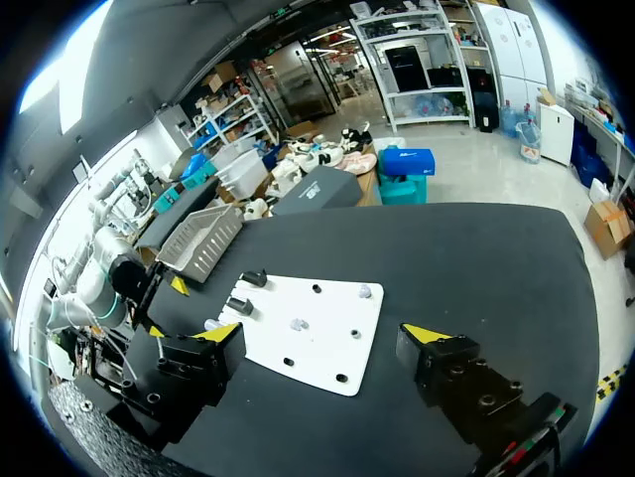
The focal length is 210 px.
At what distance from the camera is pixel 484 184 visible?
4.247 ft

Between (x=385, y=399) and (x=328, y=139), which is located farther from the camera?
(x=328, y=139)

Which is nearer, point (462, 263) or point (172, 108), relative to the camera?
point (462, 263)

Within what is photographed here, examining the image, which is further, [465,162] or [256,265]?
[465,162]

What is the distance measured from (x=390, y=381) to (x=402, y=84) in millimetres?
3002

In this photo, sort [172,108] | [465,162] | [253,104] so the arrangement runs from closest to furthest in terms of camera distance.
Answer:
[465,162] < [253,104] < [172,108]

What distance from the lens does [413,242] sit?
1.045 feet

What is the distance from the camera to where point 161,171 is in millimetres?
3375

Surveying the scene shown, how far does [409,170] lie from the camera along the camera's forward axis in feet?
3.793

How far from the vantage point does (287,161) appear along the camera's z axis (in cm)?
138.4

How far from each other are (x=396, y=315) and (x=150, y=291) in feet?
1.407

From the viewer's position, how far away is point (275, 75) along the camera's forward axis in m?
2.723

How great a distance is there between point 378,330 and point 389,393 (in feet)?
0.280

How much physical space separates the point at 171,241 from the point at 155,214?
98.94 inches

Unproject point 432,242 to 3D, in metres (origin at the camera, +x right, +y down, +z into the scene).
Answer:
(0.177, -0.010, 0.303)

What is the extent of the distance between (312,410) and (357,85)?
6.292 m

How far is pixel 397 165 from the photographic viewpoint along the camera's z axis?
1162mm

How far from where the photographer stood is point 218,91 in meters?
2.601

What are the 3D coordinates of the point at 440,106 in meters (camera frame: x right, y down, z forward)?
(1.608, -1.944, 2.024)

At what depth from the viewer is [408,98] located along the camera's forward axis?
2.182 m

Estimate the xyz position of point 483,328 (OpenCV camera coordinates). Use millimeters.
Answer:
(199, 97, 188)

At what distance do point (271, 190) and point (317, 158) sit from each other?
432mm

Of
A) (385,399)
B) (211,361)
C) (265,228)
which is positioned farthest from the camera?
(265,228)
